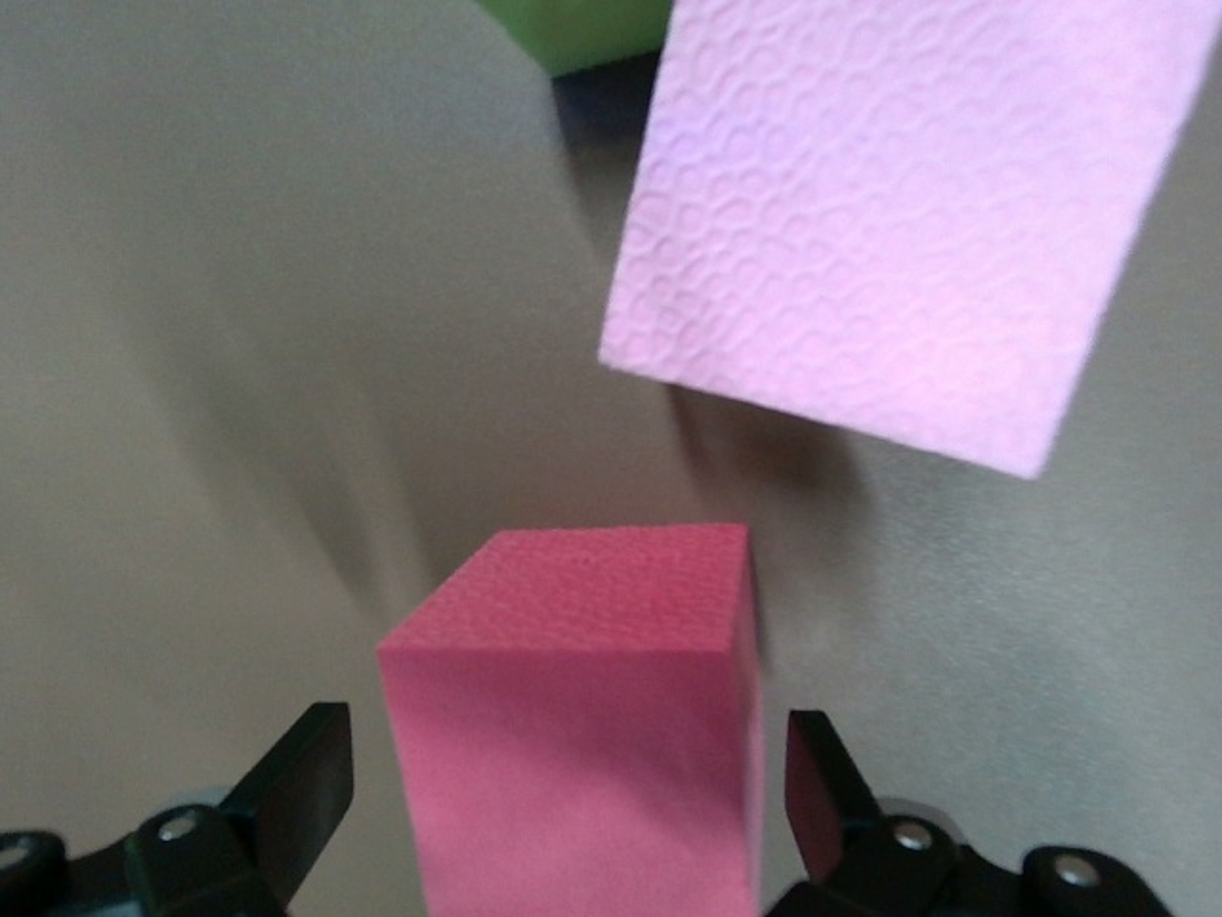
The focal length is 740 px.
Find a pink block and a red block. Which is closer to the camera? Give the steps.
Pink block: pixel (898, 213), depth ≈ 9.0 cm
Red block: pixel (575, 709), depth ≈ 11.8 cm
Depths: 9.0 < 11.8
Answer: pink block
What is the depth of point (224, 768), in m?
0.213
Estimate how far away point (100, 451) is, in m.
0.197
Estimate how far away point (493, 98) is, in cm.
15.7
